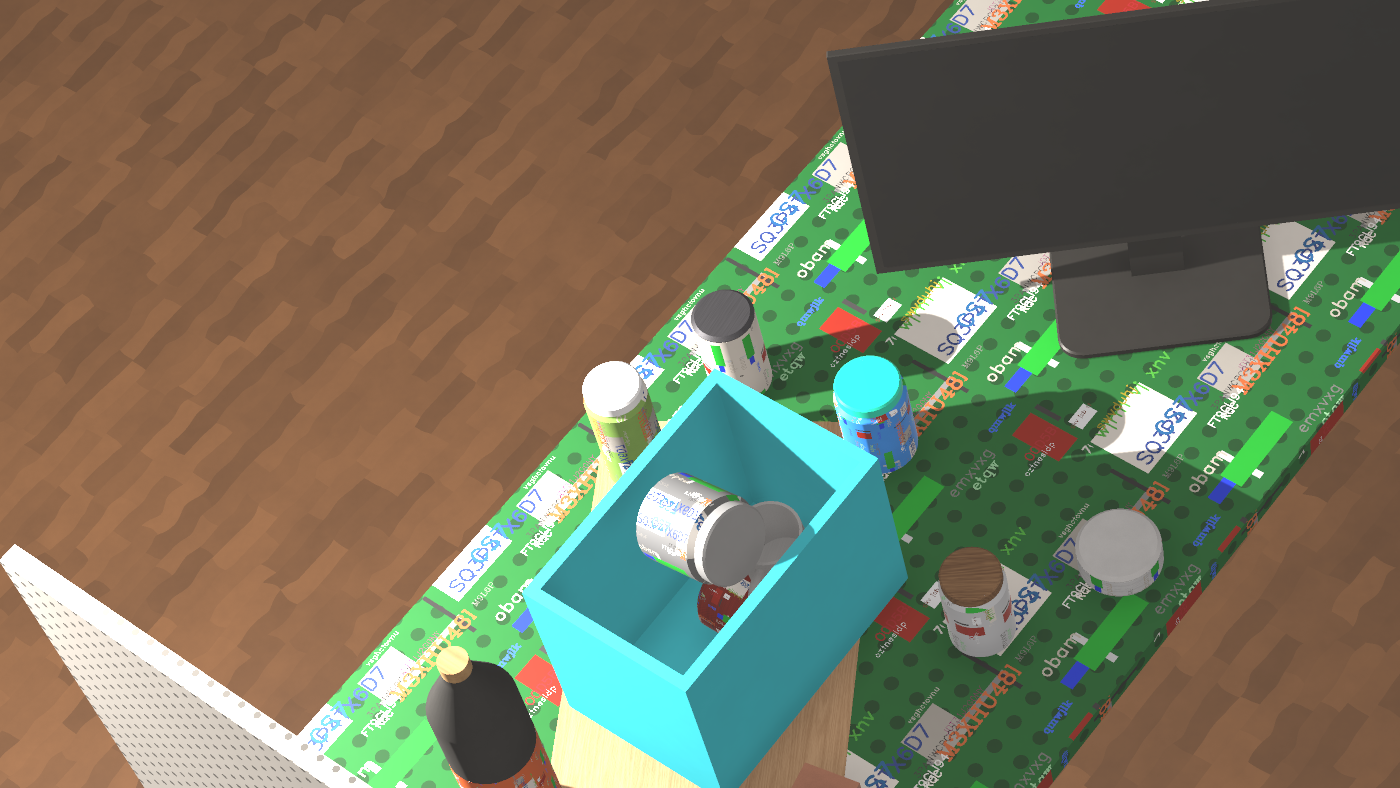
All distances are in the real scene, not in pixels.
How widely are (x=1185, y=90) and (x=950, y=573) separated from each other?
20.42 inches

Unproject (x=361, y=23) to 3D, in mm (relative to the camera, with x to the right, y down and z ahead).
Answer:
(-508, -556, 5416)

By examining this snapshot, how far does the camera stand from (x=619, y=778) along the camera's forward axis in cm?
353.2

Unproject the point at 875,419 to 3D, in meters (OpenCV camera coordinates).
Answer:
(0.175, 0.025, 3.595)

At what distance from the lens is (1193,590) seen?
3542mm

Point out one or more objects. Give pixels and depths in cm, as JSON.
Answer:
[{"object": "jar", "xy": [700, 530], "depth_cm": 337.3}]

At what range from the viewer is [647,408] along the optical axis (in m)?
3.627

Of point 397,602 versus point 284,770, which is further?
point 397,602

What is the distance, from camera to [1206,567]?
3.549m

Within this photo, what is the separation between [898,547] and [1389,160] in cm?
62.2

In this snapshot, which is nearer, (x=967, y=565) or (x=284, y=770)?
(x=284, y=770)

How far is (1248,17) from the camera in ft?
11.150

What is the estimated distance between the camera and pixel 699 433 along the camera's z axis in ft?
11.561

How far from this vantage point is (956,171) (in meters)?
3.580

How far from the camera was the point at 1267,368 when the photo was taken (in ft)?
12.031

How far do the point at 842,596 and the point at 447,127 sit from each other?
1.936 m

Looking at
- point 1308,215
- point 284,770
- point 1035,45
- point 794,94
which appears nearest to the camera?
point 284,770

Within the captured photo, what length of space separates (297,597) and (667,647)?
4.432 feet
